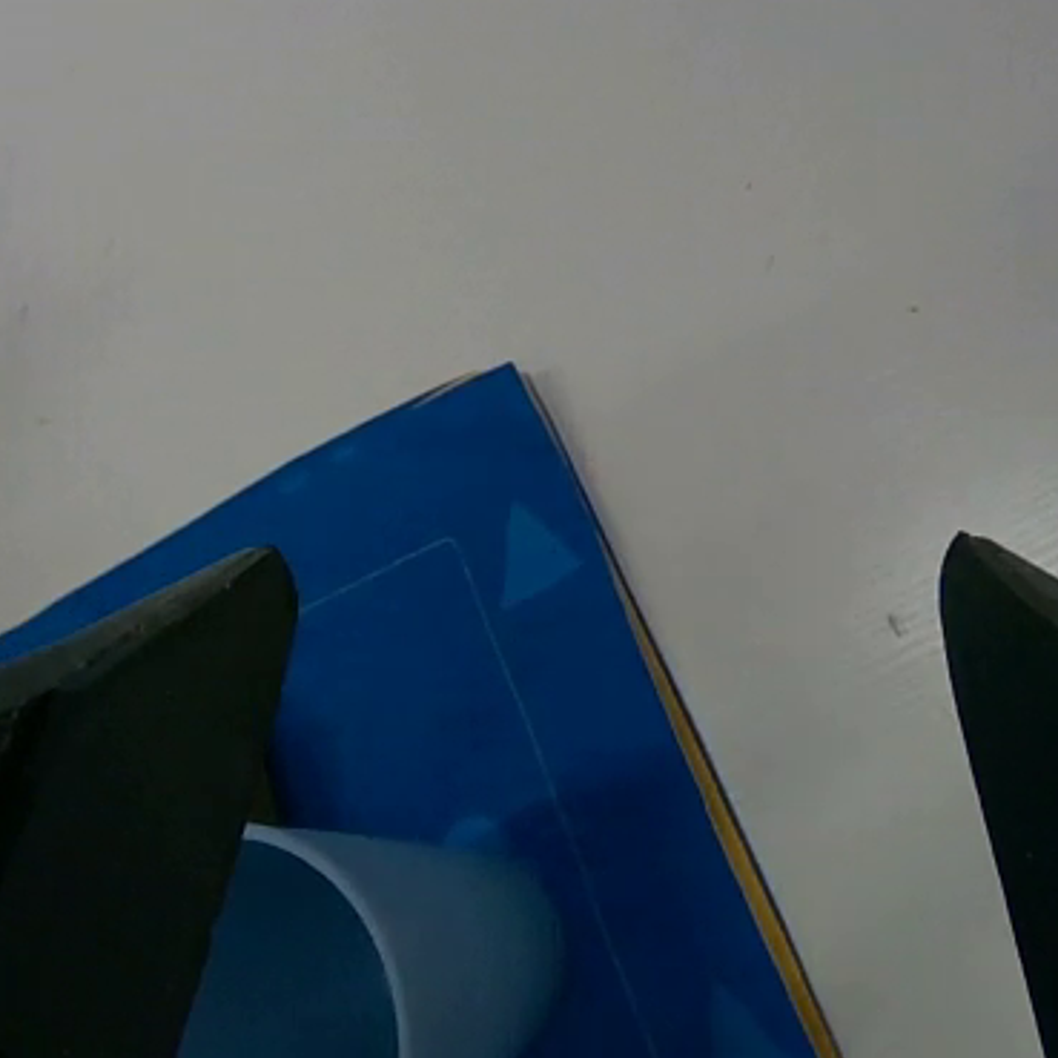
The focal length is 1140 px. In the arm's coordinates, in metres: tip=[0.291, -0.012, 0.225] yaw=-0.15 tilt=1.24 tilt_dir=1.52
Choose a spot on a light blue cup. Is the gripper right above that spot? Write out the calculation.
Light blue cup: pixel (351, 1016)
Going straight down, the gripper lands at: (833, 721)
Error right in the picture ≈ -0.127 m
Error up in the picture ≈ -0.078 m
Picture right, in the arm's axes = (cos(yaw), sin(yaw)) = (cos(-0.15), sin(-0.15)) = (0.989, -0.149)
Picture up, in the arm's axes = (-sin(yaw), cos(yaw)) = (0.149, 0.989)
Move = error right × picture right + error up × picture up = -0.127 × (0.989, -0.149) + (-0.078) × (0.149, 0.989) = (-0.137, -0.058) m
New position = tip + move = (0.291, -0.012) + (-0.137, -0.058) = (0.154, -0.070) m
Distance to move = √((-0.137)² + (-0.058)²) = 0.149 m
Lined up (within 0.02 m)? 0.149 ≥ 0.02, so no
